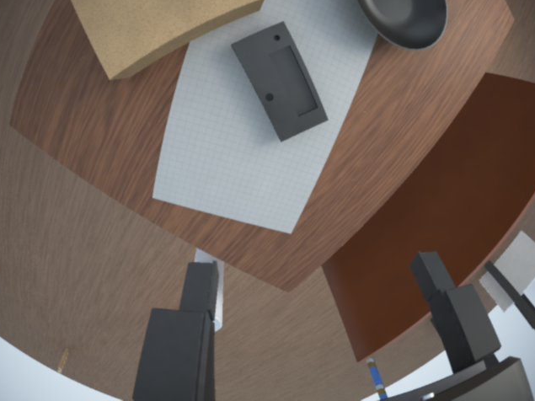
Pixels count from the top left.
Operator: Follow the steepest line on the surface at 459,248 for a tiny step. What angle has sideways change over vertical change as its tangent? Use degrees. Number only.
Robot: 0
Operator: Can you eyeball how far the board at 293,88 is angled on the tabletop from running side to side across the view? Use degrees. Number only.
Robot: 65
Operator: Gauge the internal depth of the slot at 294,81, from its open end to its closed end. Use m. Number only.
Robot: 0.006
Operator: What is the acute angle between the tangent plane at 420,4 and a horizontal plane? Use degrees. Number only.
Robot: 30
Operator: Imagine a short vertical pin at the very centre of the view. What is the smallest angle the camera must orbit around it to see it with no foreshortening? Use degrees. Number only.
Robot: 61
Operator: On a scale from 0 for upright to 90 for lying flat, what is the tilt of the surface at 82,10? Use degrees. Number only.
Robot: 90
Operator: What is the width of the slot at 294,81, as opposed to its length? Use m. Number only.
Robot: 0.032
